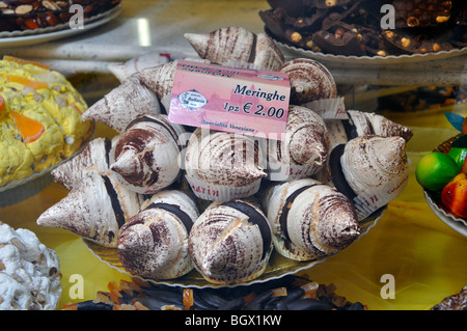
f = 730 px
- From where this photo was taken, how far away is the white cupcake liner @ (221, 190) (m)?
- Maybe 0.675 m.
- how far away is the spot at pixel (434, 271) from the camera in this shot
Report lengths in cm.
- Looks like 73.7 cm.
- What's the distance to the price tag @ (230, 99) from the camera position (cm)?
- 67.9 cm.
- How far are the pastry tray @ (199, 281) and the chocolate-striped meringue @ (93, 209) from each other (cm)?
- My estimate is 12.2 cm.
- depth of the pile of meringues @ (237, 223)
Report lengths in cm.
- Approximately 64.7 cm.
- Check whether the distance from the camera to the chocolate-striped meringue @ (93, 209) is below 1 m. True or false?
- true
